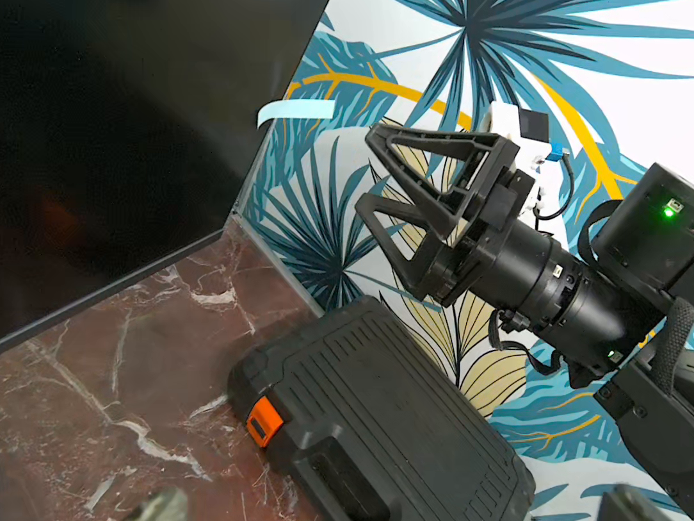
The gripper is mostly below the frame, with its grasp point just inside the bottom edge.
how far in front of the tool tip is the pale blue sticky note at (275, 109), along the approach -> The pale blue sticky note at (275, 109): 13.0 in.
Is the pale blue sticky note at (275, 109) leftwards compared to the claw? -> Yes.
